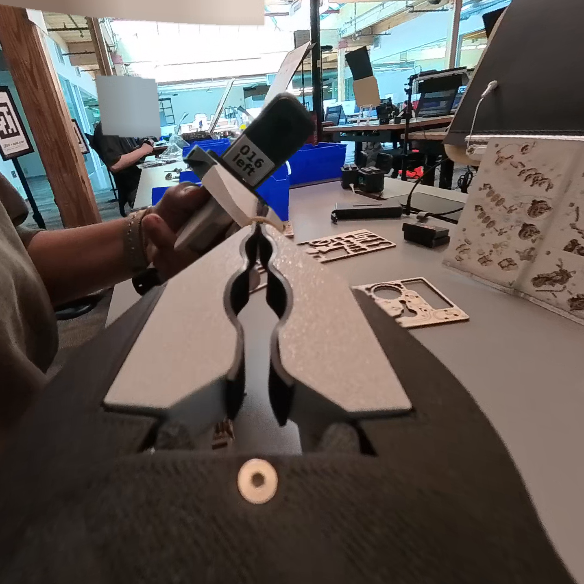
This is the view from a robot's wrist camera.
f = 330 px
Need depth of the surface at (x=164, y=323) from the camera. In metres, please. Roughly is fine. 0.08 m
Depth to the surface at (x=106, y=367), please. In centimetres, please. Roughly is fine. 7 cm
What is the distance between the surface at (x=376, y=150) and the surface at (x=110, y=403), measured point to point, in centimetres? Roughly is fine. 352 cm
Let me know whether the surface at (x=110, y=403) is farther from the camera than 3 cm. yes
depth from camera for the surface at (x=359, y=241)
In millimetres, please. 553 mm
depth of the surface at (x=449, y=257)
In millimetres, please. 439 mm
